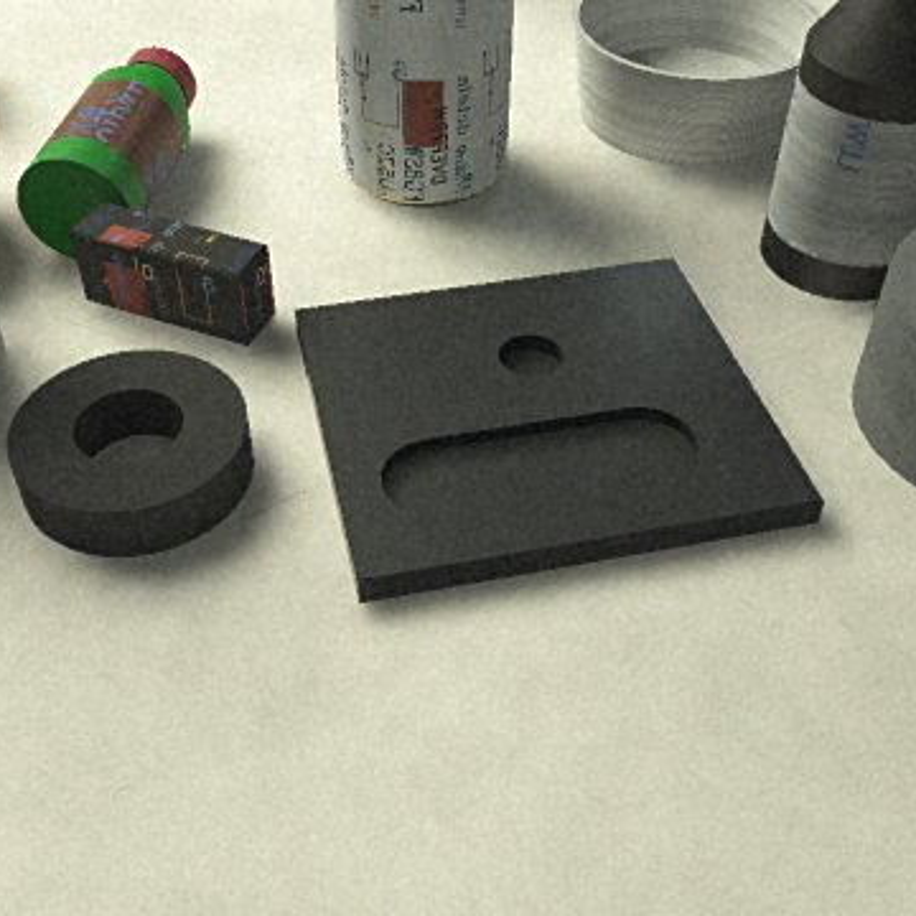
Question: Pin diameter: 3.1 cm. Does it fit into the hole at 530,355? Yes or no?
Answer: no

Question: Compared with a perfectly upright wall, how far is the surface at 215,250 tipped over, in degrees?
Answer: around 90 degrees

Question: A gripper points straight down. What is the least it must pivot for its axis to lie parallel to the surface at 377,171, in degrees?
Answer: around 0 degrees

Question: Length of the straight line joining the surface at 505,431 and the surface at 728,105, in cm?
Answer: around 18.5 cm

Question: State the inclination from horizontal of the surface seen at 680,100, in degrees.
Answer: around 82 degrees

